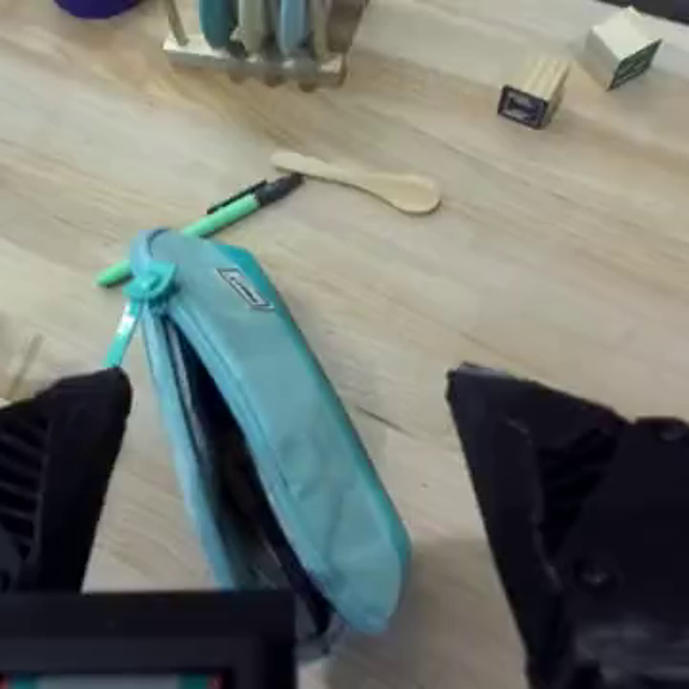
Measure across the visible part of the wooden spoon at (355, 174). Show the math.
Physical span ≈ 10.5 cm
Endpoints: (284, 151), (438, 202)
Span in the image = √((438 - 284)² + (202 - 151)²) = 162 px
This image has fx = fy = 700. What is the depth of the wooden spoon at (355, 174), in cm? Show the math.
Distance from the camera = focal length × physical span / span in the image = 700 × 10.5 / 162 = 45.4 cm
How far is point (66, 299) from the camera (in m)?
0.449
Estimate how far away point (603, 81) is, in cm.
43.4
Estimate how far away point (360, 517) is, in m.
0.320
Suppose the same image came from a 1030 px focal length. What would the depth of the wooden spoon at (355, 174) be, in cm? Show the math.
Distance from the camera = focal length × physical span / span in the image = 1030 × 10.5 / 162 = 66.8 cm
